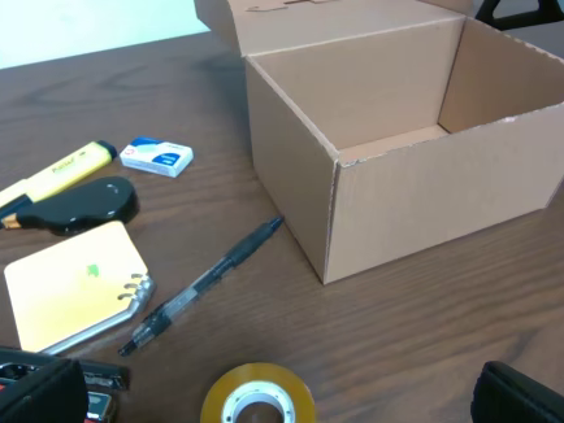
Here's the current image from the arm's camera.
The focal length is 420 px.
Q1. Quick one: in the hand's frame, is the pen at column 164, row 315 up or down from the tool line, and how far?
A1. down 0.085 metres

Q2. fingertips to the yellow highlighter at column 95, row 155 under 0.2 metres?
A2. no

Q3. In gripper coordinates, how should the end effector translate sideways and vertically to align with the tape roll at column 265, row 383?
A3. left 0.005 metres, down 0.090 metres

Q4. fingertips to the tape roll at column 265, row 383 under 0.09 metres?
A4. no

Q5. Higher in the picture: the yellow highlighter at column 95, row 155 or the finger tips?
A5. the yellow highlighter at column 95, row 155

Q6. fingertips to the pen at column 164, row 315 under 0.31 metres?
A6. yes

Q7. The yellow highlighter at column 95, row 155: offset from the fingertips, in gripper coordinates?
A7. left 0.155 metres, down 0.025 metres, forward 0.282 metres

